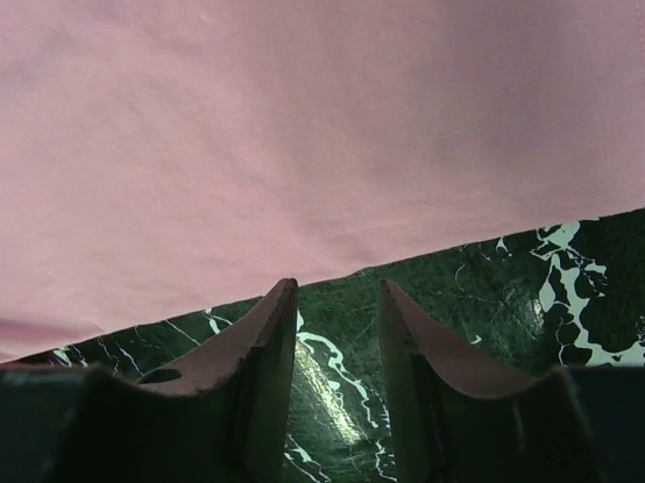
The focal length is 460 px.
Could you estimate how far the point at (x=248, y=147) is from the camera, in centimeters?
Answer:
Depth: 18.8 cm.
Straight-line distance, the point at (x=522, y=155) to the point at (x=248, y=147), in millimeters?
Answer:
Roughly 106 mm in a straight line.
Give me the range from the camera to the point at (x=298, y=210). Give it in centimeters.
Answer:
Its depth is about 19.8 cm.
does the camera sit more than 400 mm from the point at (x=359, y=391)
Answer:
no
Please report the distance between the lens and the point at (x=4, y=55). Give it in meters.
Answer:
It's 0.193 m away.
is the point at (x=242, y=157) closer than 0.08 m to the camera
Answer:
no
